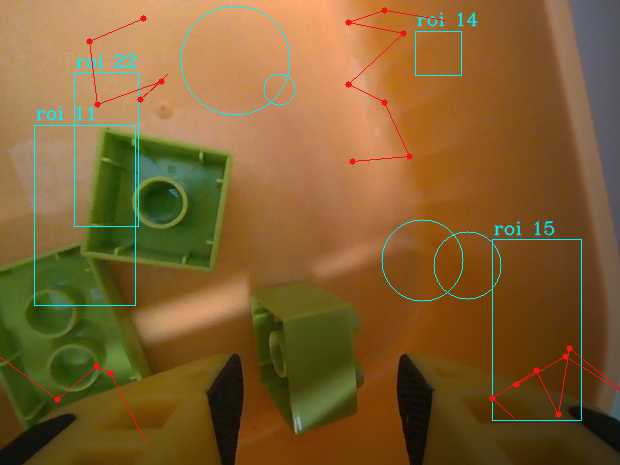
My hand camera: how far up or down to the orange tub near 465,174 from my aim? In the wrist view, the vertical jog that puts the tool tip in line with the orange tub near 465,174 is 4.0 centimetres up.
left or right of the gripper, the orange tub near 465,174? The lateral correction needed for the orange tub near 465,174 is to the right.
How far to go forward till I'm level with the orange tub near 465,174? The forward offset of the orange tub near 465,174 from the gripper's fingertips along the gripper's axis is 3.5 centimetres.
